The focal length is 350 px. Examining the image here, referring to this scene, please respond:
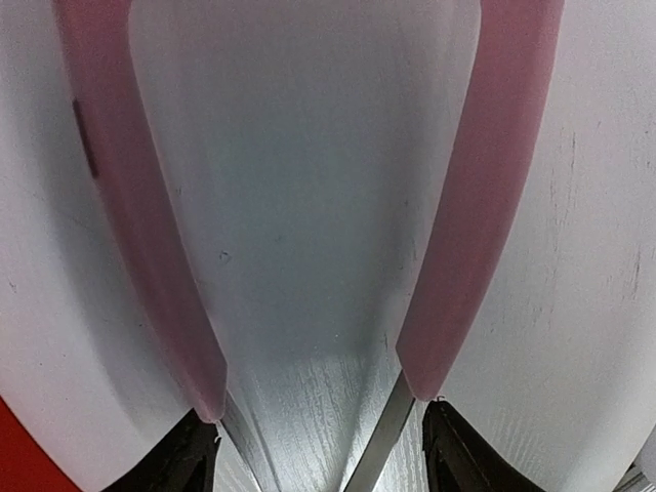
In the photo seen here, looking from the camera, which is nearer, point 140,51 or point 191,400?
point 140,51

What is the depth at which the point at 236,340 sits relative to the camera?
86 millimetres

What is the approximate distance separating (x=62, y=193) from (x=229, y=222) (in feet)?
0.14

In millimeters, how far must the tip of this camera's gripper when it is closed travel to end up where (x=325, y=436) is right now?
12

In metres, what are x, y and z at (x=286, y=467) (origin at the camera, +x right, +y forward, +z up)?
(-0.012, 0.106, -0.077)

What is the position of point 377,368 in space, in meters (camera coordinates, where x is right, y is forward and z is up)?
(0.016, 0.093, -0.034)

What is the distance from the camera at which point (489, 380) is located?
10.1 centimetres

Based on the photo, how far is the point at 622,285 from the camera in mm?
95

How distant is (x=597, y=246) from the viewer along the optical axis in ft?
0.29

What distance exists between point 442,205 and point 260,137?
0.144 ft

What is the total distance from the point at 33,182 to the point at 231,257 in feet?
0.18

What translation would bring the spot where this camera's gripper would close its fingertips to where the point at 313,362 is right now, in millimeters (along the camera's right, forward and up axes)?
(-1, -3, 21)

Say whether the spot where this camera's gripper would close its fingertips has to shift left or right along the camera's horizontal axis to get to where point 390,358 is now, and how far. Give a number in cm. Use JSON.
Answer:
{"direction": "right", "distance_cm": 2.0}

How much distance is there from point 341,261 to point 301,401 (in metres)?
0.04

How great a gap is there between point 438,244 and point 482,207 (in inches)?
0.56

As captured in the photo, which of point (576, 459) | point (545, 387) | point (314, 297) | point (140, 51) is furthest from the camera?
point (576, 459)

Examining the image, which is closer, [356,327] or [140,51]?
[140,51]

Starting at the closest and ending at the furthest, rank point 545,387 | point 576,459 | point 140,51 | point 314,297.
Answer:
point 140,51
point 314,297
point 545,387
point 576,459

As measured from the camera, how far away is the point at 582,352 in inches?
4.06

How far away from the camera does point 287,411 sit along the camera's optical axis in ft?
0.32

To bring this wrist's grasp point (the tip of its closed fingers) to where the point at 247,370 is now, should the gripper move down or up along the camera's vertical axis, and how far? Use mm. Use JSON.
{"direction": "up", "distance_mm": 19}

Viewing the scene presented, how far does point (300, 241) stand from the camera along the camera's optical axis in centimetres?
7.9

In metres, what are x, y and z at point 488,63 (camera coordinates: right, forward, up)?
(0.038, 0.067, 0.042)

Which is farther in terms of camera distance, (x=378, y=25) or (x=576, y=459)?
(x=576, y=459)

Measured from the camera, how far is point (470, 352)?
0.312ft

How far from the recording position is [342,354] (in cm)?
9.1

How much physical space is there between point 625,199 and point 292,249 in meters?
0.11
